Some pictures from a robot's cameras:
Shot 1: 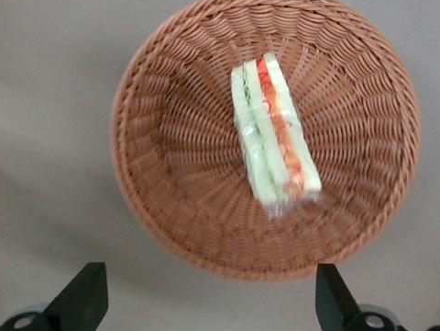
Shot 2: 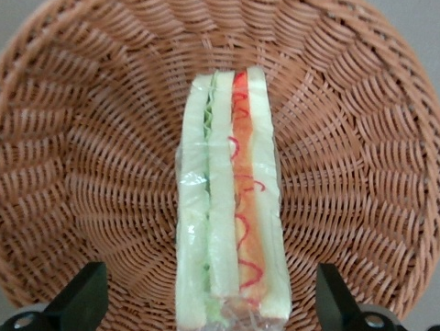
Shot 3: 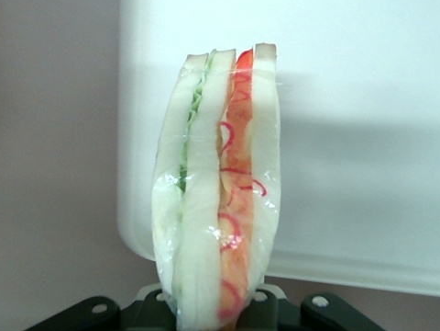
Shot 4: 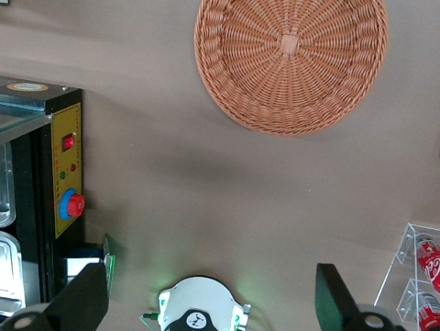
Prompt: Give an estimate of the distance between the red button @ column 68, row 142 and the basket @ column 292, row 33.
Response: Around 42.4 cm

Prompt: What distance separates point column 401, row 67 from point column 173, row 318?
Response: Around 60.9 cm

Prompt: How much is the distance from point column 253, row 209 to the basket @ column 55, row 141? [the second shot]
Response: Around 16.0 cm

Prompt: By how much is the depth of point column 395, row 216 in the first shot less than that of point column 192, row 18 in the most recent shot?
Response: 18.5 cm

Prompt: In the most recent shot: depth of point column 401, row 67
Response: Around 57.1 cm

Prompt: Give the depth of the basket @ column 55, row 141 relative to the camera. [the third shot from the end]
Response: Around 25.2 cm

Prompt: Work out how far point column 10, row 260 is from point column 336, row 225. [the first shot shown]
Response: Around 42.2 cm

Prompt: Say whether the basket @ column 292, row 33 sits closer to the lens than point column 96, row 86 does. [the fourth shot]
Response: Yes

